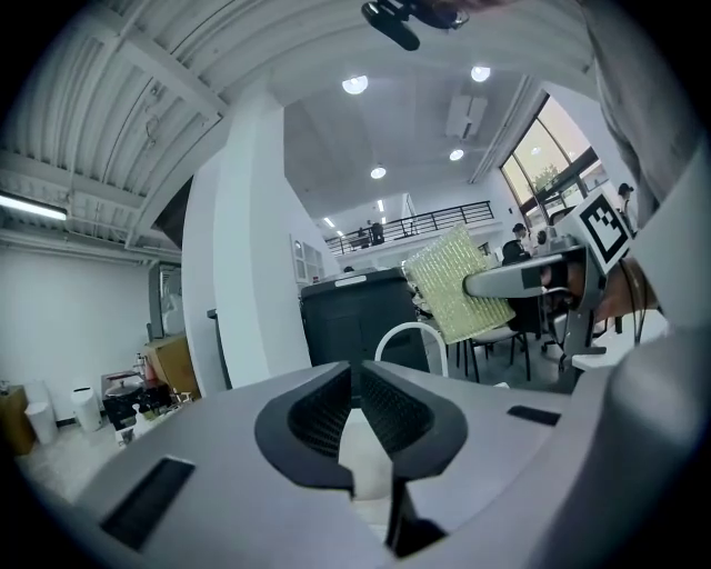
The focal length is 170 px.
**Find the depth of the spot at pixel column 344, row 307.**
0.73 m

**Find the depth of the spot at pixel column 331, row 142.**
3.54 m

**Find the depth of the spot at pixel column 363, row 433.**
0.42 m

